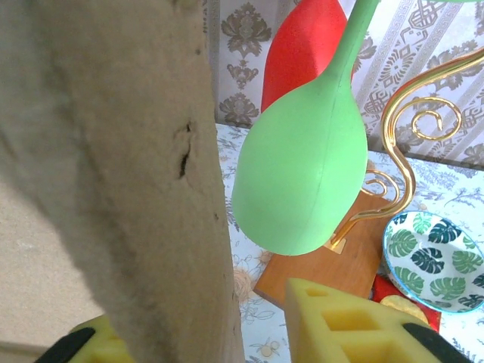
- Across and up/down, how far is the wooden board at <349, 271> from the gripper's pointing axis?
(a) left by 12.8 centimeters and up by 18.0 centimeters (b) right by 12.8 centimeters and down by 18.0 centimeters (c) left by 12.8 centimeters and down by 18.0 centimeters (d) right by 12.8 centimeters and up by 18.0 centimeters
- b
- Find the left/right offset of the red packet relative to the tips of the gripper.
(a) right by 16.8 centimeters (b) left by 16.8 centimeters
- a
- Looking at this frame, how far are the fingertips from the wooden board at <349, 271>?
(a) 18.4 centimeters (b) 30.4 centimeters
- b
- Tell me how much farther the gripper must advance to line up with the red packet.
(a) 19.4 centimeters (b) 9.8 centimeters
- a
